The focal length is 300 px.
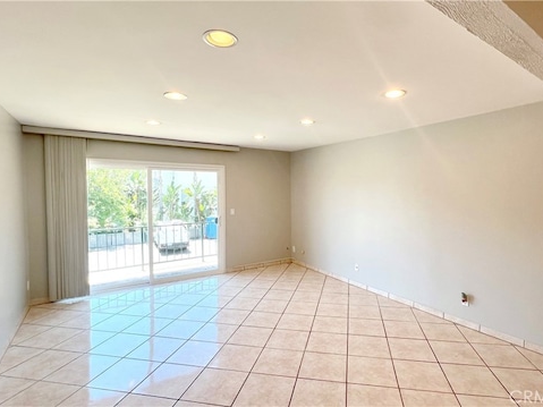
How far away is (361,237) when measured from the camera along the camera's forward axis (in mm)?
4273

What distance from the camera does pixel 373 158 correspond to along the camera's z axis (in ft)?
13.1

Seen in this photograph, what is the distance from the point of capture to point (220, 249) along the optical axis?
17.5ft

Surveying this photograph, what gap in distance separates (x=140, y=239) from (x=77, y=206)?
1164mm

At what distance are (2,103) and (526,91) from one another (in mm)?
4383

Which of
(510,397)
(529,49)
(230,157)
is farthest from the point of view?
(230,157)

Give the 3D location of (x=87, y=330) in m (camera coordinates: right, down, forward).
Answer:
(-1.86, 1.30, 3.28)

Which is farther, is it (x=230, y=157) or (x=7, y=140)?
(x=230, y=157)

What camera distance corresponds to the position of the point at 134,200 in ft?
15.9

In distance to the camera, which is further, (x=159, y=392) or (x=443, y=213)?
(x=443, y=213)

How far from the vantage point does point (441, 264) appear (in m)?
3.14

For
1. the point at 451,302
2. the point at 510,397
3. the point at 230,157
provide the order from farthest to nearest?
the point at 230,157, the point at 451,302, the point at 510,397

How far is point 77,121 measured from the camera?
3564mm

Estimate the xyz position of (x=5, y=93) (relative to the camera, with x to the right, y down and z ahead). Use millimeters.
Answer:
(-2077, -869, 2603)

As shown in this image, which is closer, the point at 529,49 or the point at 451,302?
the point at 529,49

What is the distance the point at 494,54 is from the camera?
5.10 ft

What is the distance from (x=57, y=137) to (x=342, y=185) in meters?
3.87

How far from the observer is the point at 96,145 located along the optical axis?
4.38 metres

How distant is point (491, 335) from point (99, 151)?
5224 millimetres

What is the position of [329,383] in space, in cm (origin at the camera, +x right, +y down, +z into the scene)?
(44, 133, 215)

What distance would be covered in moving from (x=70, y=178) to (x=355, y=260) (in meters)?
4.03

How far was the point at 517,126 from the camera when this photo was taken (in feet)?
8.03

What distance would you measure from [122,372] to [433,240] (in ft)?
10.6
